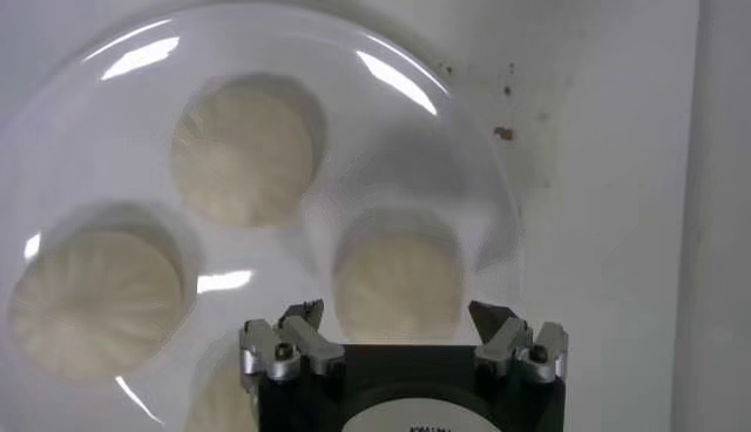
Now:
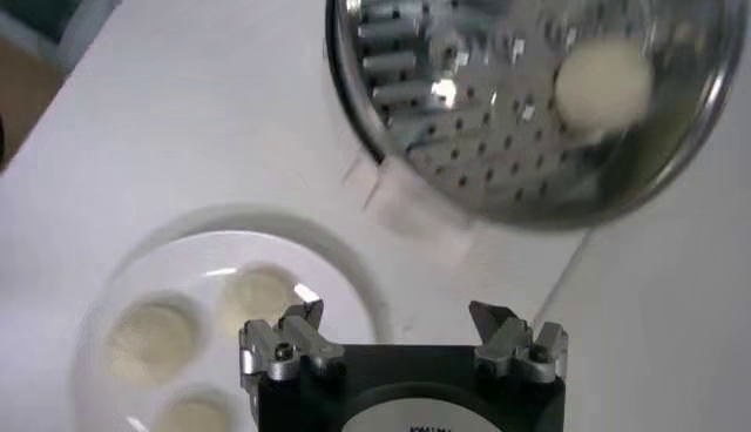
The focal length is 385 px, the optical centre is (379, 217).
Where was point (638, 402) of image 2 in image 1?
out of view
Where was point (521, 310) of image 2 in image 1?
[657, 43]
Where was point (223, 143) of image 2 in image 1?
out of view
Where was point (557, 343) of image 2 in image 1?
on the gripper
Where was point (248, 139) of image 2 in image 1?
out of view
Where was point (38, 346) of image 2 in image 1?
out of view
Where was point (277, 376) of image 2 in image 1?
on the gripper
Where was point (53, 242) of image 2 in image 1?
out of view
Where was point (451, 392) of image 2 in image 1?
on the gripper
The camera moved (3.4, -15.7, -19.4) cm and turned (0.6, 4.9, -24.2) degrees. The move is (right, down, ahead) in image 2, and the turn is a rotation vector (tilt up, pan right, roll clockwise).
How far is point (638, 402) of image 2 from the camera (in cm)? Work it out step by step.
Same point in image 1: out of view, so can't triangulate
Depth ≈ 55.6 cm
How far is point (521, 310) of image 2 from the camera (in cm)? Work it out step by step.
Same point in image 1: (657, 43)
Lens distortion: small
Corrected for the turn = (657, 43) rotated by (-0.6, -4.9, 24.2) degrees = (652, 172)
Parallax in y = 172 − 310 = -138 px
Pixels from centre = 172 − 217 = -45 px
Depth = (focal length × move down − pixels from centre × move ahead) ÷ parallax = (385 × (-15.7) − (-45) × (-19.4)) ÷ (-138) = (-6044.5 − 873) ÷ (-138) = -6917.5 ÷ (-138) = 50.1 cm
